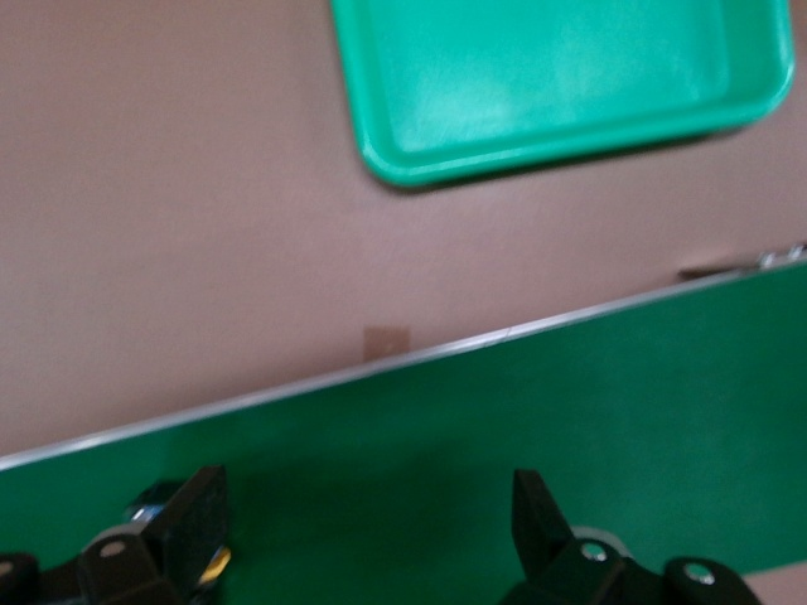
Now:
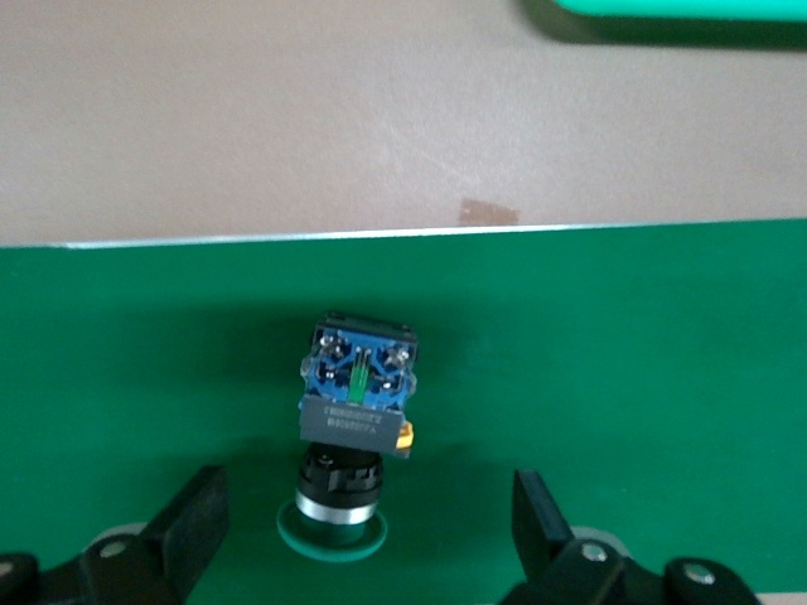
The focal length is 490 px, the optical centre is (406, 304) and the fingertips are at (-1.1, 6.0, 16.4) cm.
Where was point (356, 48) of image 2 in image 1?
[255, 235]
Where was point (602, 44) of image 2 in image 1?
[439, 190]
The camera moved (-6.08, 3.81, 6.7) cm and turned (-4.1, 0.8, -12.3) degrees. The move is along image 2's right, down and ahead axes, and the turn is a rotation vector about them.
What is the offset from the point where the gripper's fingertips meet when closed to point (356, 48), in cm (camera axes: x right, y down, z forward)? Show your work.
Match in image 1: (255, 235)
Lens distortion: small
Without the rotation = (255, 235) rotated by (4.1, -0.8, 12.3) degrees = (268, 167)
Disparity in y = 167 - 48 = 119 px
Pixels from centre = 167 - 304 = -137 px
Depth = (focal length * move down - pixels from centre * move ahead) / disparity = (490 * 3.81 - (-137) * 6.7) / 119 = (1866.9 - (-917.9)) / 119 = 2784.8 / 119 = 23.4 cm
Right of the camera: about -2.4 cm
Down from the camera: about -12.4 cm
Offset = (right, down, depth) - fingertips = (-2.4, -12.4, 23.4) - (-1.1, 6.0, 16.4) = (-1.3, -18.4, 7.0) cm
Between the fingers? no
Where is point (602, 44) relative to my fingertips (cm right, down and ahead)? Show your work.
Match in image 1: (439, 190)
Lens distortion: small
Without the rotation = (439, 190) rotated by (4.1, -0.8, 12.3) degrees = (460, 162)
Disparity in x = 460 - 602 = -142 px
Pixels from centre = 460 - 406 = 54 px
Depth = (focal length * move right - pixels from centre * move ahead) / disparity = (490 * (-6.08) - 54 * 6.7) / (-142) = (-2979.2 - 361.8) / (-142) = -3341 / (-142) = 23.5 cm
Right of the camera: about 9.5 cm
Down from the camera: about -12.6 cm
Offset = (right, down, depth) - fingertips = (9.5, -12.6, 23.5) - (-1.1, 6.0, 16.4) = (10.6, -18.6, 7.1) cm
Between the fingers? no
